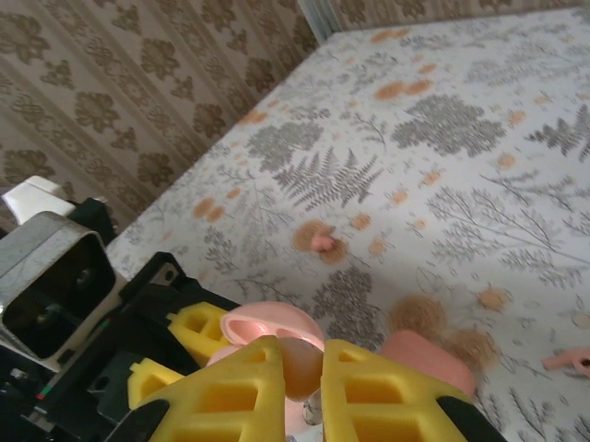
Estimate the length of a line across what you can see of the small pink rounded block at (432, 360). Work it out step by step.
True size ~ 5.6 cm
Opposite edges: (387, 339), (474, 379)
Size in the image = sqrt((474 - 387)**2 + (379 - 339)**2) = 96 px
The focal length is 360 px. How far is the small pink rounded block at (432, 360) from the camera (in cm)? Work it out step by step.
Distance = focal length * true size / size in the image = 360 * 5.6 / 96 = 21.0 cm
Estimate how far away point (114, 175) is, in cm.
64.9
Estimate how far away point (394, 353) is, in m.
0.23
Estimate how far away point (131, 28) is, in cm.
58.9
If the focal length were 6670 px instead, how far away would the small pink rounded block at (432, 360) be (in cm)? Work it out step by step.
Distance = focal length * true size / size in the image = 6670 * 5.6 / 96 = 389.1 cm
